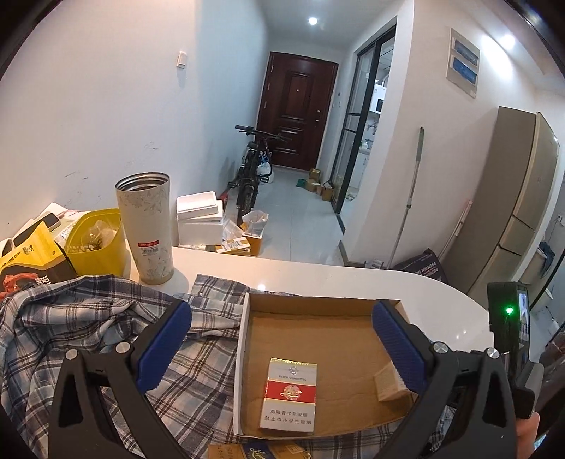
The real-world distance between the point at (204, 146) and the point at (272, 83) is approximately 2.59 meters.
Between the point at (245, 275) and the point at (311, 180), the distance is 2.97 meters.
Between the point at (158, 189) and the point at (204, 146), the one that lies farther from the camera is the point at (204, 146).
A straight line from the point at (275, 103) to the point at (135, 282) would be 3.90 meters long.
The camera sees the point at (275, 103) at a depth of 3.29 meters.
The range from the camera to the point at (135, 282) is 0.24 meters.
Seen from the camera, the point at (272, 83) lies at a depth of 3.09 meters.
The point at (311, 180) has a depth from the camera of 3.15 meters.
